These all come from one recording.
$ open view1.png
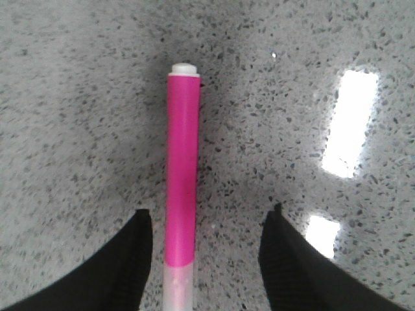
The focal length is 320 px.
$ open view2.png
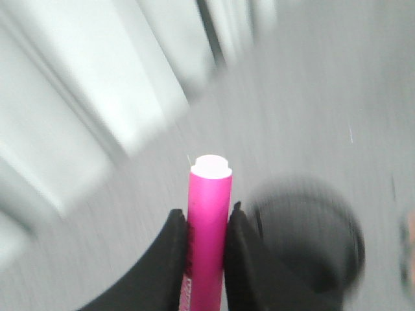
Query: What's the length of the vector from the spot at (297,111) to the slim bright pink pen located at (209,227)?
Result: roughly 412mm
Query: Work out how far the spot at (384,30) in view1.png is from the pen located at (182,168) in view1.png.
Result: Straight line: 113mm.
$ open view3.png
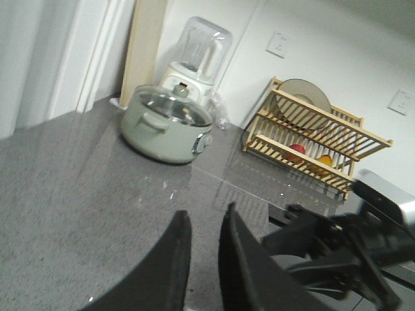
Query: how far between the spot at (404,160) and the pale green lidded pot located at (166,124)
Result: The distance is about 1085mm.
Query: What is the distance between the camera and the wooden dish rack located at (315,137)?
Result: Its depth is about 1260mm.
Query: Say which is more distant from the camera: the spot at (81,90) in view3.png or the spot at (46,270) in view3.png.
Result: the spot at (81,90) in view3.png
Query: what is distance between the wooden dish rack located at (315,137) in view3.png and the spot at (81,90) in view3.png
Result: It comes to 867mm.
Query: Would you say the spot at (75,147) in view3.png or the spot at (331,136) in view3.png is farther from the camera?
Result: My answer is the spot at (331,136) in view3.png.
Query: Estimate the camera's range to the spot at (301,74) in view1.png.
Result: Looks like 155mm.
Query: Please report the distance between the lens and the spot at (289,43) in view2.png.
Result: The spot at (289,43) in view2.png sits about 605mm away.
